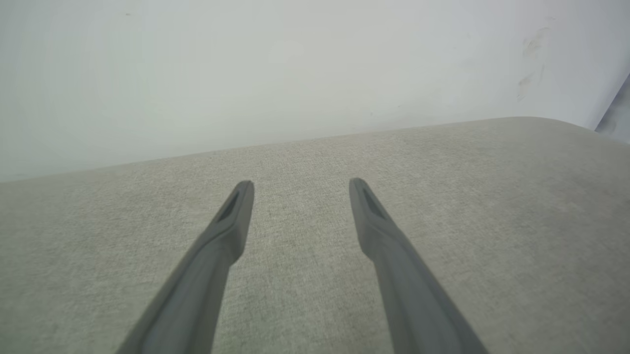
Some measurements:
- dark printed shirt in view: no
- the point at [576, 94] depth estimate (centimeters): 70
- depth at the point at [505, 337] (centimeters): 12
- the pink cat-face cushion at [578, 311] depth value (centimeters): not found
